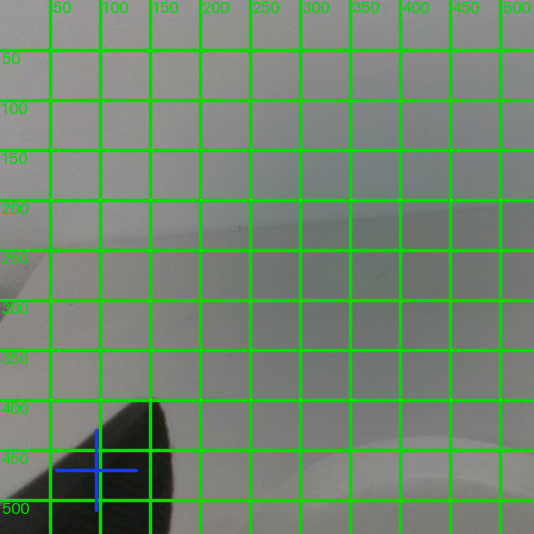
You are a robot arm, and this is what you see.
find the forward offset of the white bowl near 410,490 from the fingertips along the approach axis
Roughly 17.9 cm.

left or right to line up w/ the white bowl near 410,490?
Right.

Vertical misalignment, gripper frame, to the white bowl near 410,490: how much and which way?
Down: 15.7 cm.

